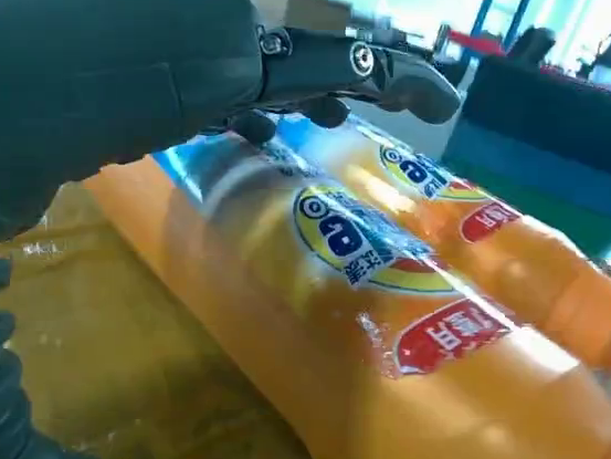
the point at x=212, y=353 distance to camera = 184 mm
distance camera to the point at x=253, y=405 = 168 mm
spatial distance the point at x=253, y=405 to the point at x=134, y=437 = 39 mm
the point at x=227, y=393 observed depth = 169 mm
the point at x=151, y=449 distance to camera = 145 mm
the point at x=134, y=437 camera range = 147 mm
